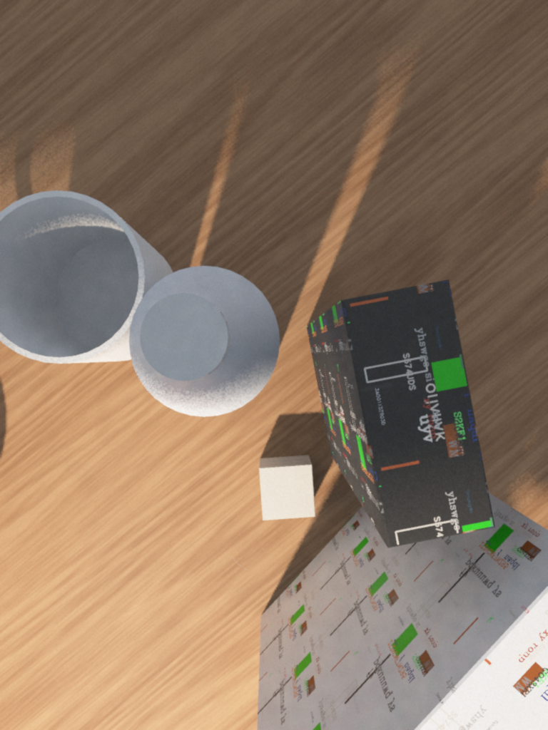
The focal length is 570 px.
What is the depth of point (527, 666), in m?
0.19
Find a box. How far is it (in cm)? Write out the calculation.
Position in the image: (402, 412)
Opposite edges: (375, 294), (423, 540)
Size in pixels = √((423 − 375)² + (540 − 294)²) = 251 px
Real size ≈ 9.0 cm
Depth = focal length × real size / size in pixels = 570 × 9.0 / 251 = 20.4 cm
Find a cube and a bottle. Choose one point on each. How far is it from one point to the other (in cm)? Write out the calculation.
Cube: pixel (287, 487), depth ≈ 36.2 cm
Bottle: pixel (203, 341), depth ≈ 19.4 cm
Difference across the image ≈ 9.2 cm
Depth difference = 36.2 − 19.4 = 16.8 cm
Distance = √(difference across the image² + depth difference²) = √(9.2² + 16.8²) = 19.2 cm
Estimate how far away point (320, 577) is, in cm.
35.9
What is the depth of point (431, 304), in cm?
20.3
